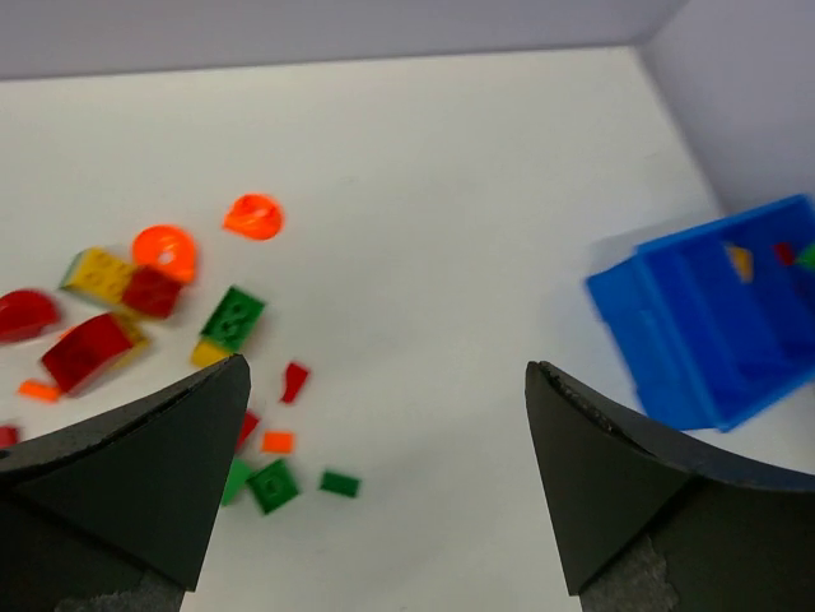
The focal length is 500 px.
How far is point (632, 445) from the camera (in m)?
0.085
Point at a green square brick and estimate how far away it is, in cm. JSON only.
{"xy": [273, 485], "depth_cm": 38.2}
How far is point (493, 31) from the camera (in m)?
0.600
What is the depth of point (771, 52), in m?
0.649
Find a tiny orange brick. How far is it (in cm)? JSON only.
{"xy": [278, 443], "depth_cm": 39.9}
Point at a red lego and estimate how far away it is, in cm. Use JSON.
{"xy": [150, 293], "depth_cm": 36.4}
